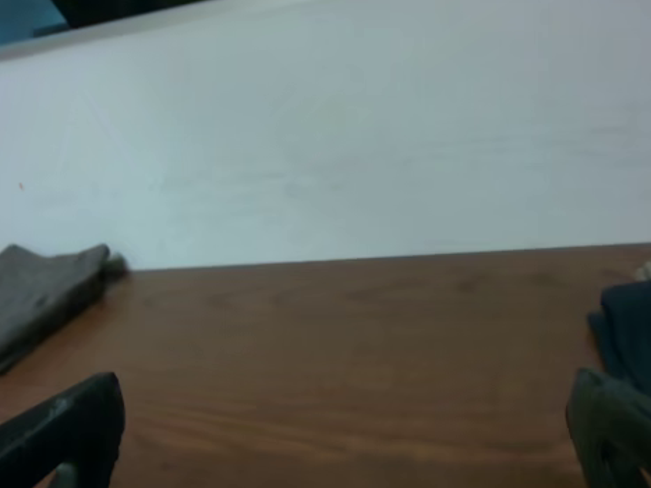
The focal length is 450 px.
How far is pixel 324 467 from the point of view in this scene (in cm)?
34.2

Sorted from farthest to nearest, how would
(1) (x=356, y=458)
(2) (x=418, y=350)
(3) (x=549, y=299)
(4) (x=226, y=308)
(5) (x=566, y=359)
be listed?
(4) (x=226, y=308)
(3) (x=549, y=299)
(2) (x=418, y=350)
(5) (x=566, y=359)
(1) (x=356, y=458)

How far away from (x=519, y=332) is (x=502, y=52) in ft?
1.010

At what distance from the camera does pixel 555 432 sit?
0.330 meters

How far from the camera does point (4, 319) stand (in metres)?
0.605

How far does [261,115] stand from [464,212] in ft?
0.969

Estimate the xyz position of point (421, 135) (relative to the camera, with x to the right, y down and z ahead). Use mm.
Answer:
(120, -134, 557)

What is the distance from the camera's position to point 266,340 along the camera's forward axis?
0.511 m

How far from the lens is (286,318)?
0.543 meters

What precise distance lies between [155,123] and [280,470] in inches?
19.46

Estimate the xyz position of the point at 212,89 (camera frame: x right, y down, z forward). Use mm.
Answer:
(-148, -203, 599)

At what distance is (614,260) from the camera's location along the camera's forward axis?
0.522 m

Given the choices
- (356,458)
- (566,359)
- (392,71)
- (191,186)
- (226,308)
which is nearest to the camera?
(356,458)

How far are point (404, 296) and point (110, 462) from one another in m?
0.466

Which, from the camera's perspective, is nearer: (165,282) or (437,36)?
(437,36)

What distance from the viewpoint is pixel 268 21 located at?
547mm

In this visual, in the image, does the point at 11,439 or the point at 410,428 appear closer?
the point at 11,439

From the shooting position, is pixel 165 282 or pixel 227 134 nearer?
pixel 227 134

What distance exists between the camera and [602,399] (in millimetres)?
82

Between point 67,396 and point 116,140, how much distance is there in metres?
0.664

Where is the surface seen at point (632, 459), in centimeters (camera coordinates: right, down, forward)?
(5.3, 3.7, 7.5)

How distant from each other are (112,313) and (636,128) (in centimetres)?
70.1

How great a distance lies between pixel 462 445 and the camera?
1.103 ft
